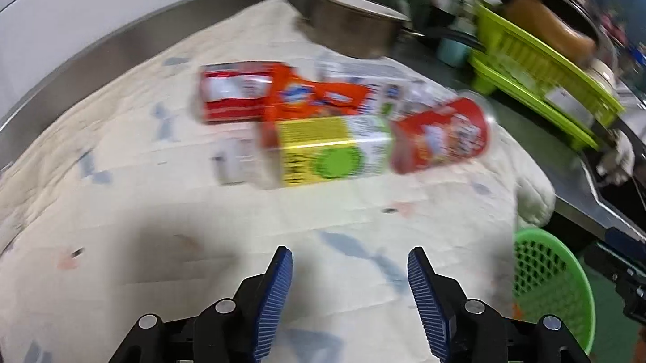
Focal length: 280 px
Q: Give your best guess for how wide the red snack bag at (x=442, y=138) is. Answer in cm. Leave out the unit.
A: 6.4
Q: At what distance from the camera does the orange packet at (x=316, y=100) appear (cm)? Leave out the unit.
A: 26.6
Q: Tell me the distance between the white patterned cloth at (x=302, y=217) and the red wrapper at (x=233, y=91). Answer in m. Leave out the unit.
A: 0.149
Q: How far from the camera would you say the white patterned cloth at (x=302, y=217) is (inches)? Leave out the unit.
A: 9.5
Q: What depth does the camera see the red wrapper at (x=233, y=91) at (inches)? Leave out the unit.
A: 10.2
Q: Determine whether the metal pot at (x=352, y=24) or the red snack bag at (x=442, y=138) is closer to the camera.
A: red snack bag
